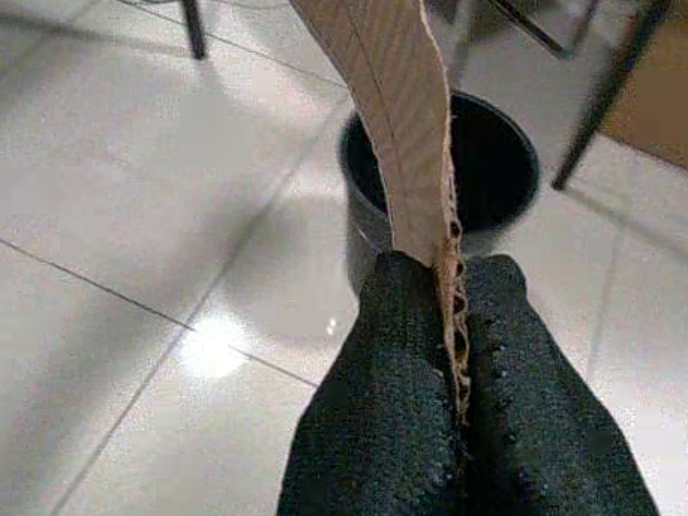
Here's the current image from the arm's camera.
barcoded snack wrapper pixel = Not in view
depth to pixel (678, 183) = 1.023 meters
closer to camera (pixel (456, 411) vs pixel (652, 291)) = Pixel (456, 411)
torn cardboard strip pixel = (366, 57)
